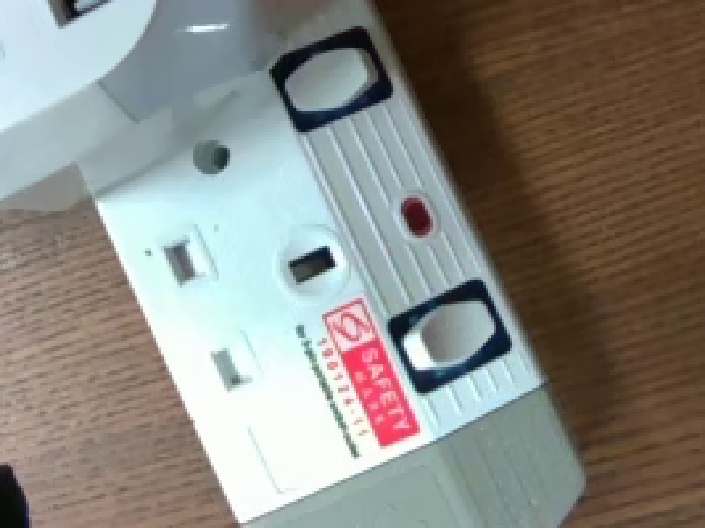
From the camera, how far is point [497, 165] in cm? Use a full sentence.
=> Point [497, 165] sits 18.0 cm from the camera.
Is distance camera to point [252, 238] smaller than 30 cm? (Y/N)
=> Y
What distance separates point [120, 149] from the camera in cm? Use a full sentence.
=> The camera's distance to point [120, 149] comes out to 15.0 cm.
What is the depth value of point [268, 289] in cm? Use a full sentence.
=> Measured from the camera, point [268, 289] is 16.6 cm away.
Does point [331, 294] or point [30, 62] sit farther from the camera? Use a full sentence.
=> Ranking point [331, 294] and point [30, 62] by depth, the farther comes out as point [331, 294].
